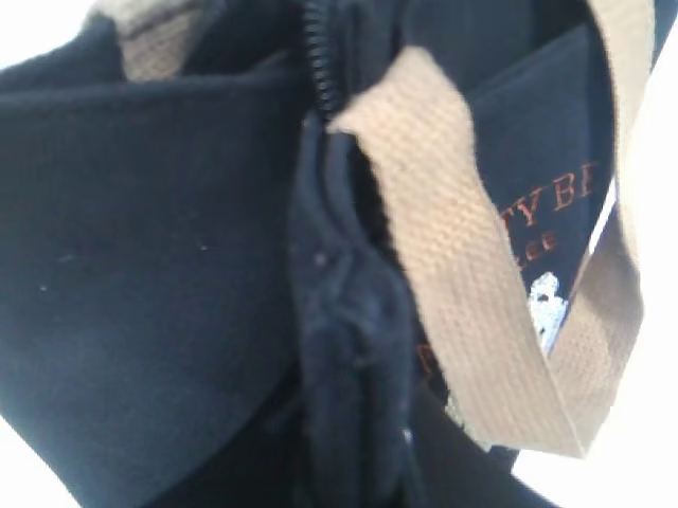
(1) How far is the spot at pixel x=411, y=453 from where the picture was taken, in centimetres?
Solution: 7.4 centimetres
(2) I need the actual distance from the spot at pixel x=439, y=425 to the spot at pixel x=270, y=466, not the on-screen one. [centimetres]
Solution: 2.8 centimetres
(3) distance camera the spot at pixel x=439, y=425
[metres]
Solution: 0.082 metres
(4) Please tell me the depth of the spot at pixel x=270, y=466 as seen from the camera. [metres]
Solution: 0.070 metres
